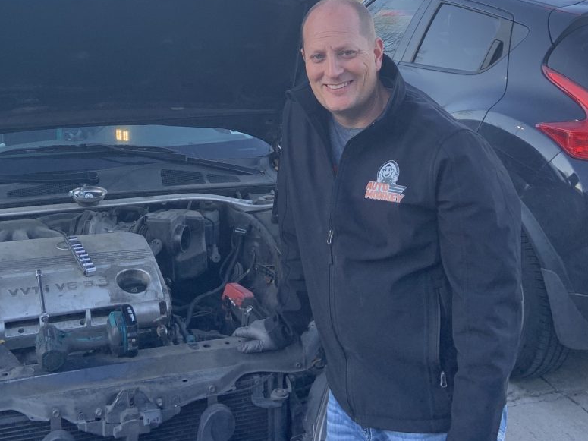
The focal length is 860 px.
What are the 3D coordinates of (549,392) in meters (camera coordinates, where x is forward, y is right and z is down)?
(4.38, 1.27, 0.86)

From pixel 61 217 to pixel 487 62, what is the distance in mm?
2555

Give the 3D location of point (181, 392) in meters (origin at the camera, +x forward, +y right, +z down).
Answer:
(2.52, -0.33, 0.50)

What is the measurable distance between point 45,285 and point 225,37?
1317 millimetres

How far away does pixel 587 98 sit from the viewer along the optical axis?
4099mm

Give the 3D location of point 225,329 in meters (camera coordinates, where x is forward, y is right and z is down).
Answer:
(3.24, -0.26, 0.41)

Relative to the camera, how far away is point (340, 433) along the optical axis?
229 cm

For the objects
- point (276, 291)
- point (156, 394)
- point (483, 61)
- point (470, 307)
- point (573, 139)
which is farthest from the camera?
point (483, 61)

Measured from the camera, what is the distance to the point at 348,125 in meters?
2.20

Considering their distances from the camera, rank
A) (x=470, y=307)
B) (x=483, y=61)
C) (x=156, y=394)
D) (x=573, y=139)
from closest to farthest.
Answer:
(x=470, y=307) < (x=156, y=394) < (x=573, y=139) < (x=483, y=61)

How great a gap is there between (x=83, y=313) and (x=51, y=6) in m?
1.23

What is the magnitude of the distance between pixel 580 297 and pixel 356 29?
2394 millimetres

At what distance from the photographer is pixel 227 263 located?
3.57 m

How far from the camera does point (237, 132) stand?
163 inches

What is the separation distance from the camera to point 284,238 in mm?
2486

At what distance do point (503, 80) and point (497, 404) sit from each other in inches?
116

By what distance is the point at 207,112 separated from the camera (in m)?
3.83

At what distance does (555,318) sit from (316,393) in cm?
187

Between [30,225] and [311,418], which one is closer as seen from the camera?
[311,418]

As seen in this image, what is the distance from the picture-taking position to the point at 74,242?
3.12 metres

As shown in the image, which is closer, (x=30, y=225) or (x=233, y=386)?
(x=233, y=386)

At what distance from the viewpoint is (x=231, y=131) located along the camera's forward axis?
4147 millimetres
